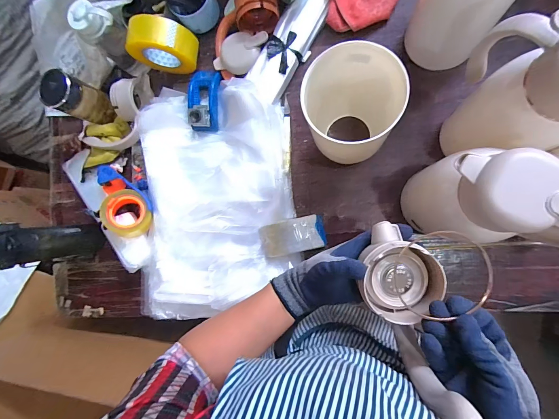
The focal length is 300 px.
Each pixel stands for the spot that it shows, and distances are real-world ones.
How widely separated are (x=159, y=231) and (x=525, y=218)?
598mm

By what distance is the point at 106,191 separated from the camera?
626mm

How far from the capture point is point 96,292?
0.707 metres

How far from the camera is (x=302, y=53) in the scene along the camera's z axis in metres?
0.593

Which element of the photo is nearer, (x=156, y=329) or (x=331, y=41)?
(x=331, y=41)

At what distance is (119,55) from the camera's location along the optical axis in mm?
612

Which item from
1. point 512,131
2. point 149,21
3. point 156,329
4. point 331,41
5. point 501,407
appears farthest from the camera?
point 156,329

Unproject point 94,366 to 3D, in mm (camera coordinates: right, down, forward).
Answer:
(-530, 451, 849)

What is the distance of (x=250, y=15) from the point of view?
60.8 cm

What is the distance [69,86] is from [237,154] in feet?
1.066

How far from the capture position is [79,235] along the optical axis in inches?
24.27

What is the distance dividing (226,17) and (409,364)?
68.0cm

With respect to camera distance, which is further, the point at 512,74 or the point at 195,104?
the point at 195,104

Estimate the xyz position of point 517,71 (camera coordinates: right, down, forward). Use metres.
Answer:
(0.308, -0.178, 0.383)

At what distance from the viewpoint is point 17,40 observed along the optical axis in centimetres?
89.3

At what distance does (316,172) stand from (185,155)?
10.85 inches

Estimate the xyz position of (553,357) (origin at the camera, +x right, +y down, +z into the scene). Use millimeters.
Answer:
(986, 534, 1066)

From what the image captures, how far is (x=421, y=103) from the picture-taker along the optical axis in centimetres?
59.2

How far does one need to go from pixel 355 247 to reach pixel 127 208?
1.606 ft

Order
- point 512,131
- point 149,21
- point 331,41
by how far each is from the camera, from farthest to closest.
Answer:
point 331,41
point 149,21
point 512,131

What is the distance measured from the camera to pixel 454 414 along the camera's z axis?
235 millimetres

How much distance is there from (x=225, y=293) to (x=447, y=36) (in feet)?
1.932

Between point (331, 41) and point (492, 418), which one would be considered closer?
point (492, 418)
